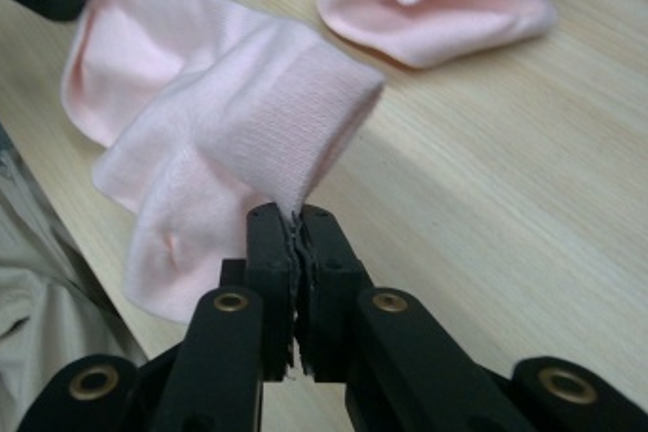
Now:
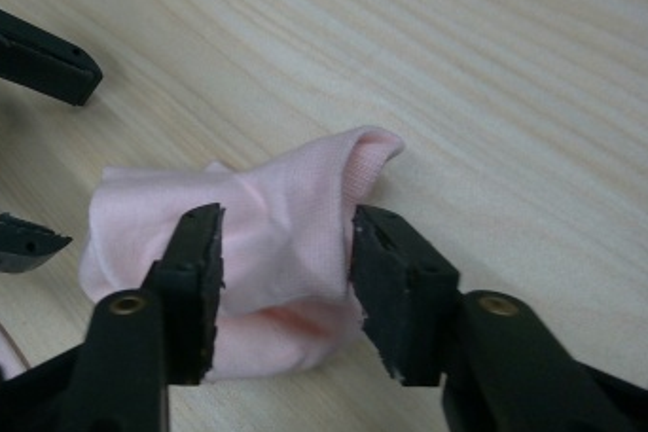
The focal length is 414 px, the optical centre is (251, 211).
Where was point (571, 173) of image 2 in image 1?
out of view
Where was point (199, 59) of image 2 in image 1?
out of view
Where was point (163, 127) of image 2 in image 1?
out of view
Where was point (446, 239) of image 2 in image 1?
out of view
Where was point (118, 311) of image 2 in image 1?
on the gripper
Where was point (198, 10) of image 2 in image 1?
out of view
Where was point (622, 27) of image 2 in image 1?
out of view
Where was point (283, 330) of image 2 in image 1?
[498, 13]
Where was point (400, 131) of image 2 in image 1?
out of view
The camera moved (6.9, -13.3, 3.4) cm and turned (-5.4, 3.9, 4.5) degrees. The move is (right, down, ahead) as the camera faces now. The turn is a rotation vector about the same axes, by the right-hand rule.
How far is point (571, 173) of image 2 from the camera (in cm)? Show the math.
Same point in image 1: out of view, so can't triangulate
Estimated depth: about 12.8 cm
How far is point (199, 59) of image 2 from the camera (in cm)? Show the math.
Same point in image 1: out of view, so can't triangulate
Estimated depth: about 16.3 cm
